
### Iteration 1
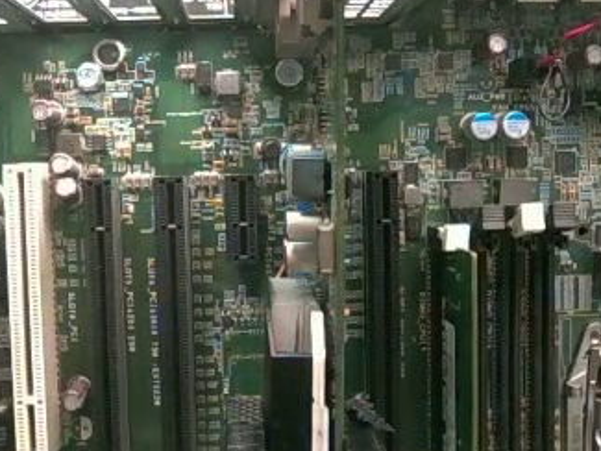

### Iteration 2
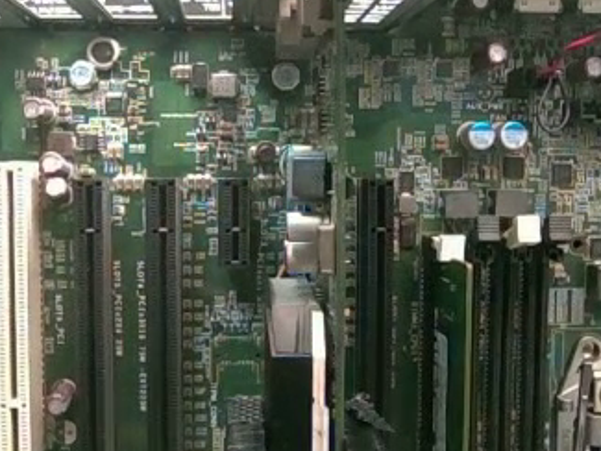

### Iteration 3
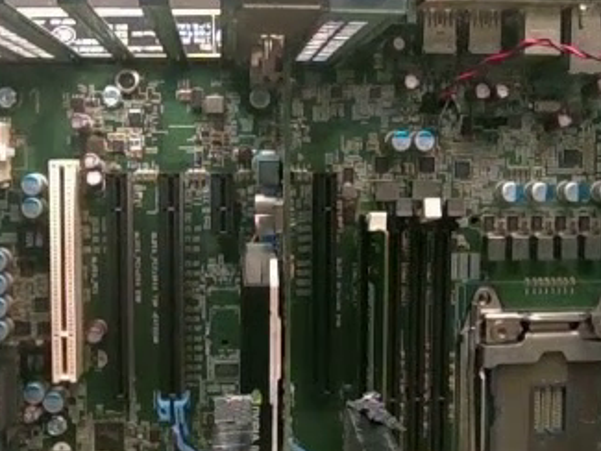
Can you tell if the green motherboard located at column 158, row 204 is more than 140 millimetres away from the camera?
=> yes
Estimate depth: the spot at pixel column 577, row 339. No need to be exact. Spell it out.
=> three hundred nine millimetres
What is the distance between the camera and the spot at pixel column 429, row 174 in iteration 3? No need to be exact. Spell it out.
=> three hundred millimetres
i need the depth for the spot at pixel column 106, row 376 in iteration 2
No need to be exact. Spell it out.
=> two hundred twelve millimetres
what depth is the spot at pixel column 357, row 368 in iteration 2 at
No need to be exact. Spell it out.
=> two hundred sixteen millimetres
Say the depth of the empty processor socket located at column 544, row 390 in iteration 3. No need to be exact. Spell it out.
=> three hundred eleven millimetres
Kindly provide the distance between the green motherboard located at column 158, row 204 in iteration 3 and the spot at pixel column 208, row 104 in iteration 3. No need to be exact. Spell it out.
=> forty-four millimetres
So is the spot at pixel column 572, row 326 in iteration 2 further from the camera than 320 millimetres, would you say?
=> no
